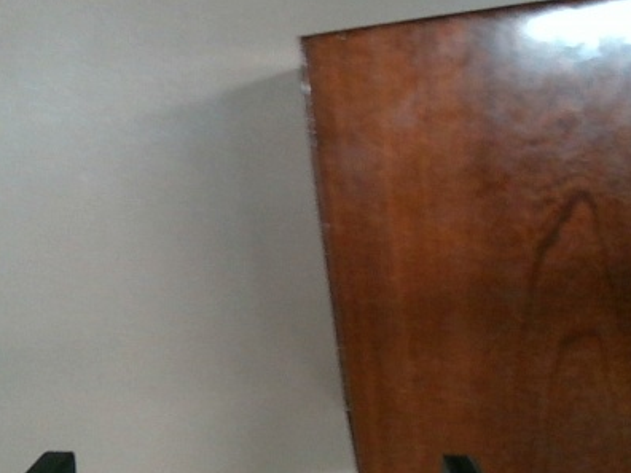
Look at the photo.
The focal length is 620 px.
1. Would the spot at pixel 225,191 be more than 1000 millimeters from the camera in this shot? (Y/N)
N
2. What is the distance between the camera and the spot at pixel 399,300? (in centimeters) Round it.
39 centimeters
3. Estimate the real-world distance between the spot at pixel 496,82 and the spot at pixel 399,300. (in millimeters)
144 millimeters
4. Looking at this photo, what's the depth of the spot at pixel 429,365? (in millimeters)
400 millimeters
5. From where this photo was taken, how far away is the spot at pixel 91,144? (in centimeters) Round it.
58 centimeters
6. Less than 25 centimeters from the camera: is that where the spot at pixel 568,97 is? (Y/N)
N
